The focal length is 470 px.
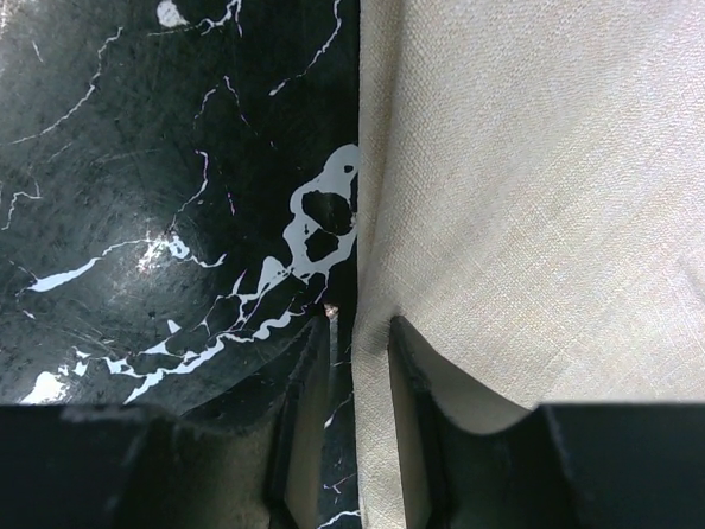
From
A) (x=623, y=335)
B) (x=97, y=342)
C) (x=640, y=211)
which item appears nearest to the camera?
(x=97, y=342)

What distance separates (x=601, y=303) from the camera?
0.555 feet

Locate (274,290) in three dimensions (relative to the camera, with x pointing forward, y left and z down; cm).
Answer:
(14.3, 2.4, 0.8)

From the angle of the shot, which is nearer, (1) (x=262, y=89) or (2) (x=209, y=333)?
(1) (x=262, y=89)

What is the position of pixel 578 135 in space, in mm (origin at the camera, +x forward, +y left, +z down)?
(135, -67, -38)

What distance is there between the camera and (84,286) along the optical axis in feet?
0.419

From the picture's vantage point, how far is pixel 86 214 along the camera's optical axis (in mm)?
120

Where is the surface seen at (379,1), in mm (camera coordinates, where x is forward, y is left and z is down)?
(113, -7, -64)

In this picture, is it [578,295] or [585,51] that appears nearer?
[585,51]

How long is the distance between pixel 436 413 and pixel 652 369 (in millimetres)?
174

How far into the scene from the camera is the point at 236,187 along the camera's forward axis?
0.416ft

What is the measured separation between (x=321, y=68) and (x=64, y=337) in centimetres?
10.3

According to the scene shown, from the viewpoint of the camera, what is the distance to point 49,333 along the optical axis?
0.131 meters

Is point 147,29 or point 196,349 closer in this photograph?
point 147,29

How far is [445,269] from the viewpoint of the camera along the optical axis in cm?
14.3

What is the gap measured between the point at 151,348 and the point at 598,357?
0.166 m

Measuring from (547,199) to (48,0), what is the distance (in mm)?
137

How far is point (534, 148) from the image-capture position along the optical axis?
133 mm

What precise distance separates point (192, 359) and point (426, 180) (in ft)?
0.295

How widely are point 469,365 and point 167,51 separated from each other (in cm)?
13.3

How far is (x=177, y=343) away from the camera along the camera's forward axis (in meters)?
0.142

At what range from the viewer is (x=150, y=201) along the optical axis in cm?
12.2

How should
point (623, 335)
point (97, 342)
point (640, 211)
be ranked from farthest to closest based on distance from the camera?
point (623, 335), point (640, 211), point (97, 342)
